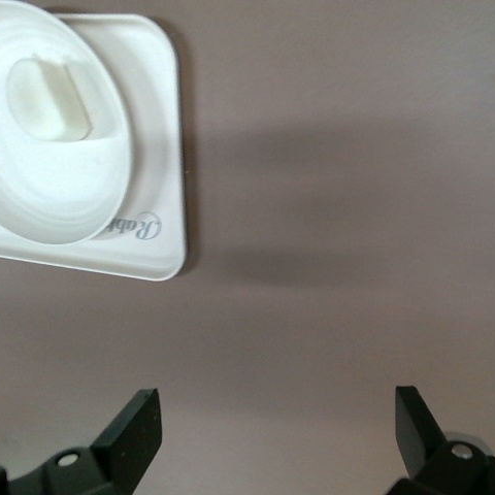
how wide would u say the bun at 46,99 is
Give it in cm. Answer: ~5.2 centimetres
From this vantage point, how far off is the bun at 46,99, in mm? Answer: ~308 millimetres
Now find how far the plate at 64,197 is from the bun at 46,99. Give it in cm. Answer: ~9.7 centimetres
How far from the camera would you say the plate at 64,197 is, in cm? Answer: ~37.2 centimetres
